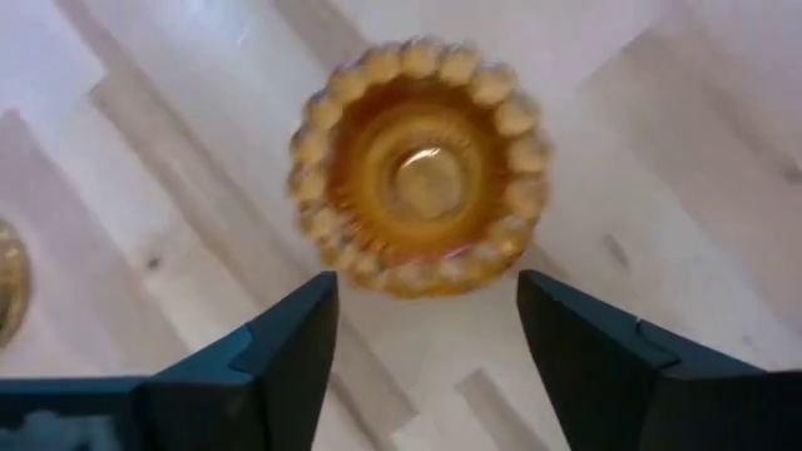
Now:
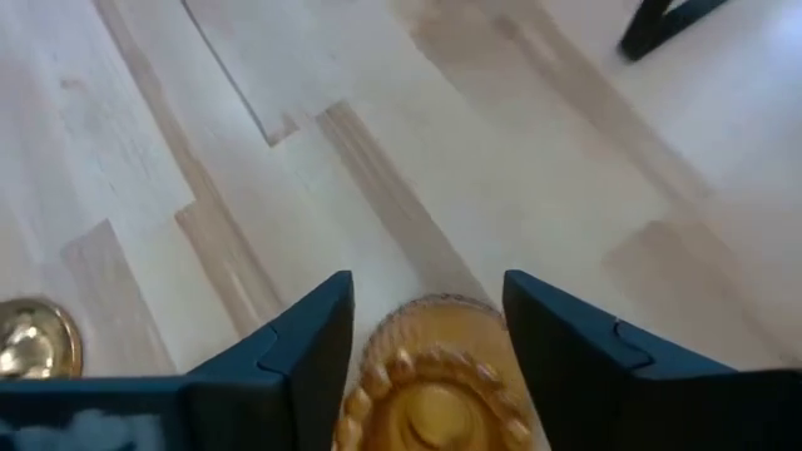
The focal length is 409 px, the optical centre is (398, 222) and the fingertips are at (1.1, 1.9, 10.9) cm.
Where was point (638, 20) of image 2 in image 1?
out of view
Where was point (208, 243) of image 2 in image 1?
[134, 122]
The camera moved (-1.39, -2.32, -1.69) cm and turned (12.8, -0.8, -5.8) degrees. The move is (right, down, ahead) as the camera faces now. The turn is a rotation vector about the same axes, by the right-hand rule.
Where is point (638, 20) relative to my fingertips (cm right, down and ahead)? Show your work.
Same point in image 1: out of view, so can't triangulate
Estimated depth ≈ 17.3 cm
Right of the camera ≈ 10.3 cm
Down from the camera ≈ -8.7 cm
From the fingertips = (right, down, depth) - fingertips = (10.3, -8.7, 17.3) - (1.1, 1.9, 10.9) = (9.2, -10.6, 6.4) cm
Between the fingers? no
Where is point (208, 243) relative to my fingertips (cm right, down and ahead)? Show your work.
Same point in image 1: (134, 122)
Lens distortion: small
Without the rotation = (134, 122) rotated by (-12.8, 0.8, 5.8) degrees = (157, 191)
Disparity in y = 191 - 243 = -52 px
Pixels from centre = 191 - 222 = -31 px
Depth = (focal length × move down - pixels from centre × move ahead) / disparity = (409 × (-2.32) - (-31) × (-1.69)) / (-52) = (-948.88 - 52.39) / (-52) = -1001.27 / (-52) = 19.3 cm
Right of the camera = (x - centre x) × depth / focal length = (208 - 398) × 19.3 / 409 = -9.0 cm
Down from the camera = (y - centre y) × depth / focal length = (243 - 222) × 19.3 / 409 = 1.0 cm
From the fingertips = (right, down, depth) - fingertips = (-9.0, 1.0, 19.3) - (1.1, 1.9, 10.9) = (-10.1, -0.9, 8.4) cm
Between the fingers? no
